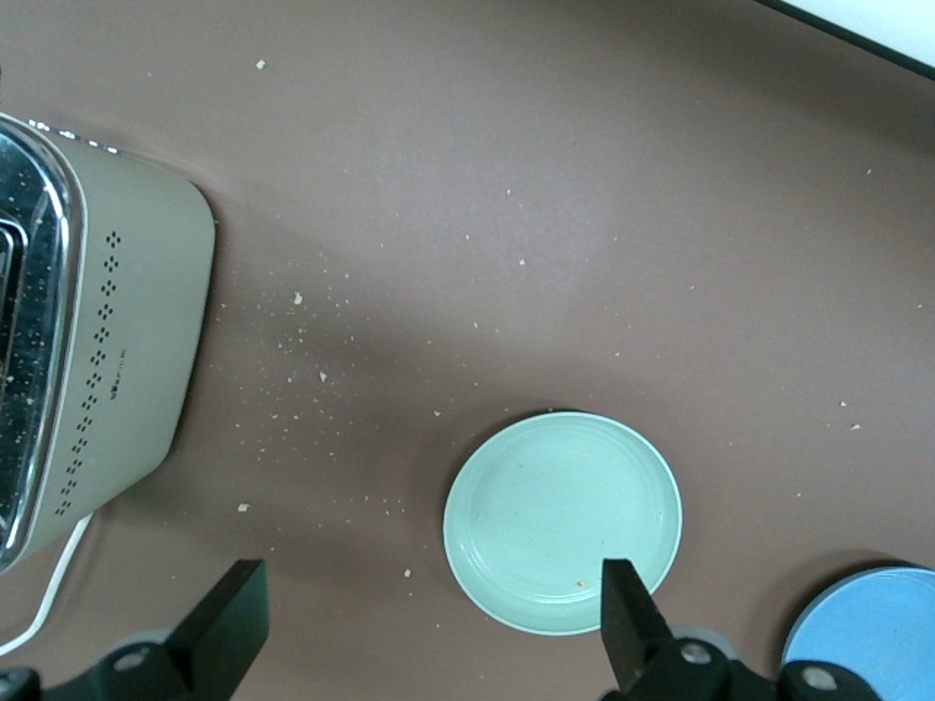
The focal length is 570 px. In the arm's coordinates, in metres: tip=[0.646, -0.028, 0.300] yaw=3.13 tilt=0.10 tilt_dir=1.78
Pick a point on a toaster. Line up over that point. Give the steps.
Toaster: pixel (104, 365)
Spot straight below the gripper: (451, 362)
Offset right in the picture ≈ -0.195 m
Offset up in the picture ≈ 0.032 m
Picture right, in the arm's axes = (cos(yaw), sin(yaw)) = (cos(3.13), sin(3.13)) = (-1.000, 0.012)
Picture up, in the arm's axes = (-sin(yaw), cos(yaw)) = (-0.012, -1.000)
Move = offset right × picture right + offset up × picture up = -0.195 × (-1.000, 0.012) + 0.032 × (-0.012, -1.000) = (0.195, -0.034) m
Goal = tip + move = (0.646, -0.028) + (0.195, -0.034) = (0.841, -0.062) m
Length of the move = √(0.195² + (-0.034)²) = 0.198 m
Lined up already (within 0.02 m)? 0.198 ≥ 0.02, so no
